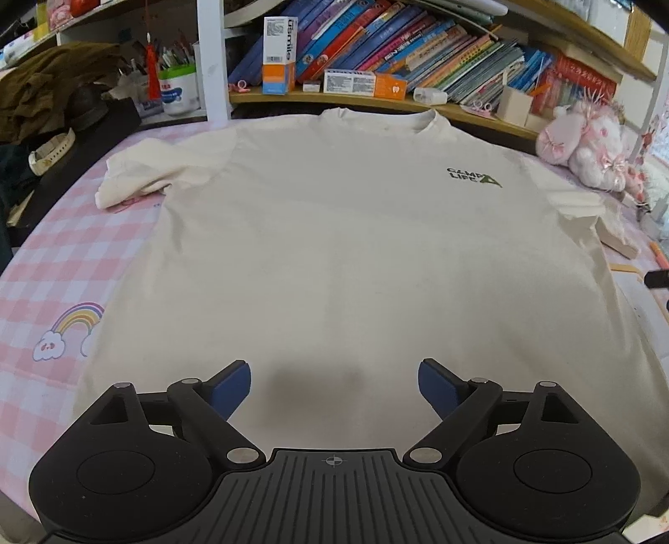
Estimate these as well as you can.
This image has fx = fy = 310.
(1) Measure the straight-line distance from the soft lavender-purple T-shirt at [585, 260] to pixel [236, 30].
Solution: not in the image
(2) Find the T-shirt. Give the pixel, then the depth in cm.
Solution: [334, 251], 25.4 centimetres
